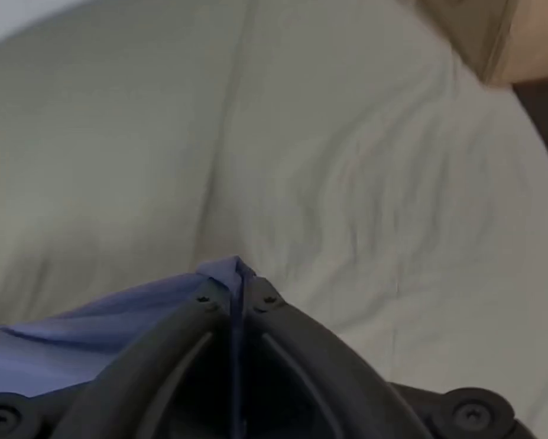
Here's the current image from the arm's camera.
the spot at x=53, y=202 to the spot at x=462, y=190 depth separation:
66 millimetres
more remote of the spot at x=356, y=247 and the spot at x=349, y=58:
the spot at x=349, y=58
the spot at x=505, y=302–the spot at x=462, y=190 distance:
137 millimetres
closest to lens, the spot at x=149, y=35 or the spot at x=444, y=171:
the spot at x=444, y=171
